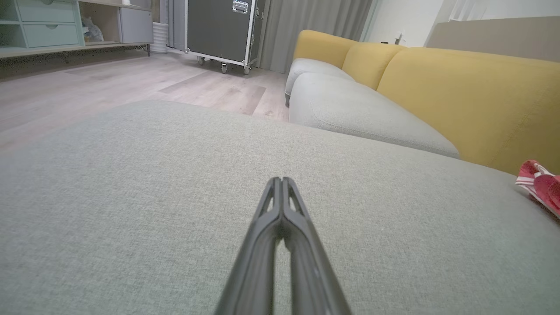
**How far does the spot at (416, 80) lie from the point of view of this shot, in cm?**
112.6 cm.

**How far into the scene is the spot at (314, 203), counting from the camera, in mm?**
241 mm.

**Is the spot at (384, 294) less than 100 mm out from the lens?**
No.

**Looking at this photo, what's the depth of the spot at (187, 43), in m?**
2.332 m.

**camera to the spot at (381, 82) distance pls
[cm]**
154.8 cm.

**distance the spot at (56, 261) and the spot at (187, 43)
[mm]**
2757 mm.

